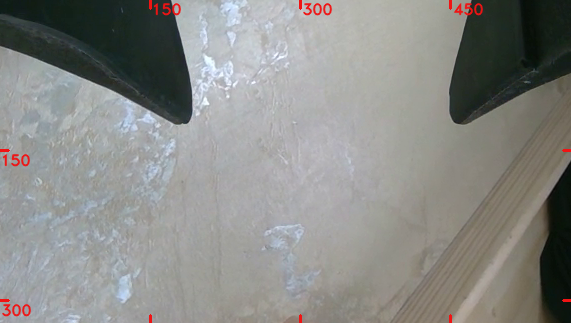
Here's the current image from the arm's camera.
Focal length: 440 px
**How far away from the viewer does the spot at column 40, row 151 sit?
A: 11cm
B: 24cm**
B: 24cm

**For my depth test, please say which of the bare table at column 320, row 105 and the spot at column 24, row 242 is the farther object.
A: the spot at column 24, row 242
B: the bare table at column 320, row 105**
B: the bare table at column 320, row 105

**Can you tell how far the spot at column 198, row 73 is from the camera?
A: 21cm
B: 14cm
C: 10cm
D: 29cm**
D: 29cm

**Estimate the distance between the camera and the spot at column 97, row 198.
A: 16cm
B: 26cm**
B: 26cm

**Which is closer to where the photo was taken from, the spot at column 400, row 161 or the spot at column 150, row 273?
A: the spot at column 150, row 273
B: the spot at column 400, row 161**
A: the spot at column 150, row 273

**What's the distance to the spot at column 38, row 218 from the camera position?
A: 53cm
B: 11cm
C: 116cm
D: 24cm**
D: 24cm

